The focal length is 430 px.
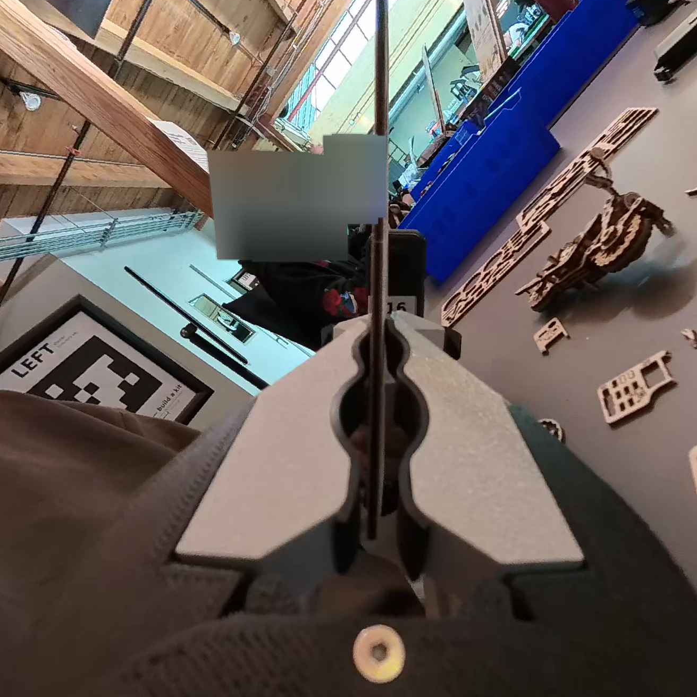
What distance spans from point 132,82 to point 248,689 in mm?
5362

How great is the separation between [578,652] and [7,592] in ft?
0.995

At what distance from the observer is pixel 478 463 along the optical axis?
7.8 centimetres

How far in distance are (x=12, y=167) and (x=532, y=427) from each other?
14.775ft

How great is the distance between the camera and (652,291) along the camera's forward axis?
0.771 feet

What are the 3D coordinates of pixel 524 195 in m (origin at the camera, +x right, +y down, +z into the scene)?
(0.263, -0.223, 0.615)

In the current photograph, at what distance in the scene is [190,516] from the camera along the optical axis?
72 mm

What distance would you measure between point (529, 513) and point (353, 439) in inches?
7.65

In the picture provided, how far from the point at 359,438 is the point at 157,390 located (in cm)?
72.1

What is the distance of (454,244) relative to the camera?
2.191 feet

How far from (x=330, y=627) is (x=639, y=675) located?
0.038 meters

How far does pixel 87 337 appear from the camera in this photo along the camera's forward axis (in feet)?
2.777

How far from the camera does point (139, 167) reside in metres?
5.257

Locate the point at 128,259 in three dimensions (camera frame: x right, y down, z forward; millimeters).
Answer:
(-2363, -958, 4945)

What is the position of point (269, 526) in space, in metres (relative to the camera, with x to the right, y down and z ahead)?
(-0.012, 0.029, 0.069)

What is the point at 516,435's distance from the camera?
0.083 m

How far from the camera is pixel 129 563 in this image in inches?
2.57

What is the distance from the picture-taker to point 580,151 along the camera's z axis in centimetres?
53.1
